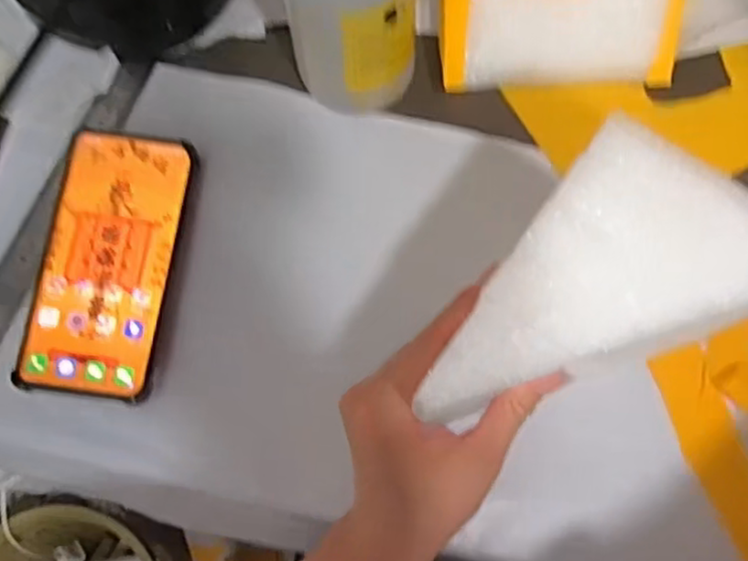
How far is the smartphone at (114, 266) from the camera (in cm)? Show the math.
Edge pixels: (134, 135), (76, 396)
True size across the view ≈ 16.1 cm
Size in the image = √((134 − 76)² + (396 − 135)²) = 267 px
Focal length ≈ 690 px
Distance from the camera = focal length × true size / size in the image = 690 × 16.1 / 267 = 41.6 cm
